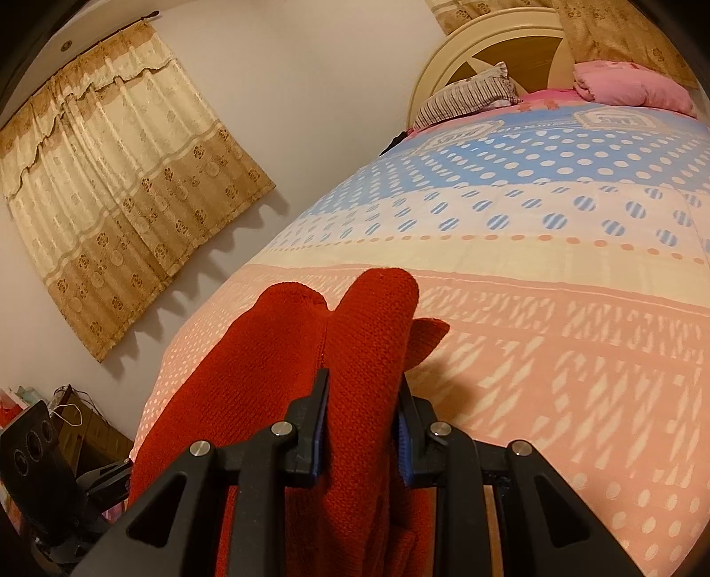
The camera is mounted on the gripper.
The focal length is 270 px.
how far is it pixel 438,87 to pixel 494,405
[cm]
Answer: roughly 183.8 cm
What's the camera depth reading for pixel 562,254 (cm)?
Answer: roughly 20.8 cm
Could you check which is nearer to the camera, pixel 438,87 or pixel 298,183?
Answer: pixel 438,87
